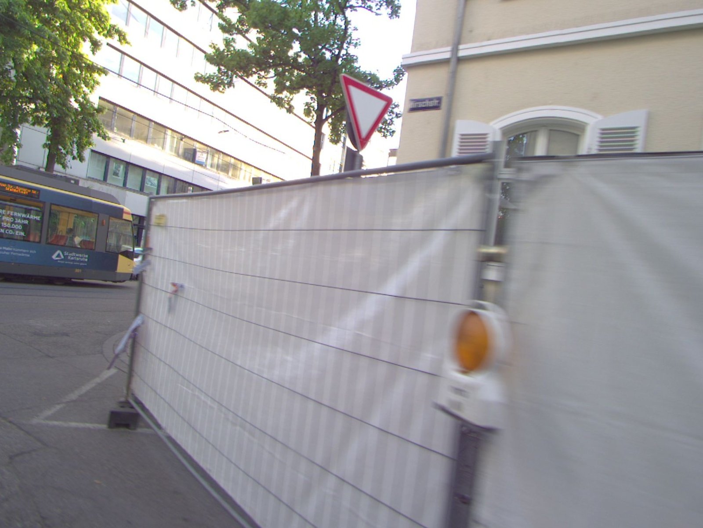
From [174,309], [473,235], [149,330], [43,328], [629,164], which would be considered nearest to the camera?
[629,164]

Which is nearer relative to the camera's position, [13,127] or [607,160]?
[607,160]

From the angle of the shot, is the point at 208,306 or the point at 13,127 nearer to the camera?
the point at 208,306

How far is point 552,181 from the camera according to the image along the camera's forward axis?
1.25 metres

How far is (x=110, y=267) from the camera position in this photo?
50.4 feet

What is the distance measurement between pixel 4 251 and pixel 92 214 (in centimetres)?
290

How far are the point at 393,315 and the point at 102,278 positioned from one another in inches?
636

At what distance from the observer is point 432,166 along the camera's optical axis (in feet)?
5.14

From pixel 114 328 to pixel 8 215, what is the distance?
6997mm

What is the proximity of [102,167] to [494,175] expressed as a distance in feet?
98.0

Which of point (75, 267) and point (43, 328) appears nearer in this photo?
point (43, 328)

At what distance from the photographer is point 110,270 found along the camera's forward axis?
1536 cm

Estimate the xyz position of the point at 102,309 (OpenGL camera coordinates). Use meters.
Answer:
(-6.26, -1.11, -10.62)

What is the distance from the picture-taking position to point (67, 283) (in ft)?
47.1

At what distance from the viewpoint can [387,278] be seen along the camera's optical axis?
1.90 metres

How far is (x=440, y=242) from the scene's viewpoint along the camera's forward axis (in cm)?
161

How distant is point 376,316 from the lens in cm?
186

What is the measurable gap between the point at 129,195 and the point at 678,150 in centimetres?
3026

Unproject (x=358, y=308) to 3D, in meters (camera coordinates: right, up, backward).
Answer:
(0.03, -0.20, -2.02)

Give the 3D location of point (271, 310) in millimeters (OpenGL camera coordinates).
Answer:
(-454, -254, -2432)

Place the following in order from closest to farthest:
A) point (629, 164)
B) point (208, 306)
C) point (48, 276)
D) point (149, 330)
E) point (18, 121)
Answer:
point (629, 164), point (208, 306), point (149, 330), point (48, 276), point (18, 121)

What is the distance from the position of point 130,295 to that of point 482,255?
16016 mm

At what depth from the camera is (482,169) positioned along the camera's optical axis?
55.1 inches
